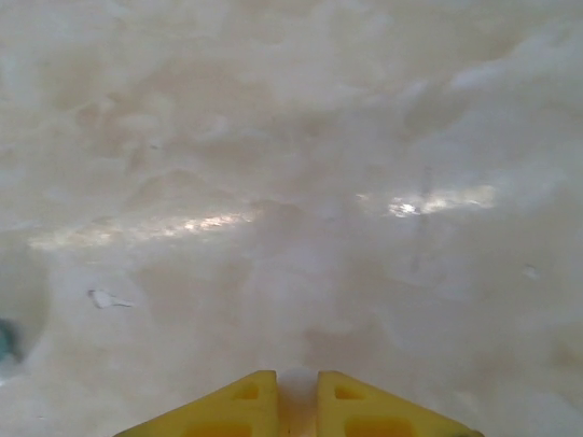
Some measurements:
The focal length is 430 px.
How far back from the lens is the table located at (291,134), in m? 0.149
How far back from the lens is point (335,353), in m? 0.152
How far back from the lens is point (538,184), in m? 0.145
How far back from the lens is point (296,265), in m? 0.151
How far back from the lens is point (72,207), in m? 0.155
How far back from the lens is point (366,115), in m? 0.147
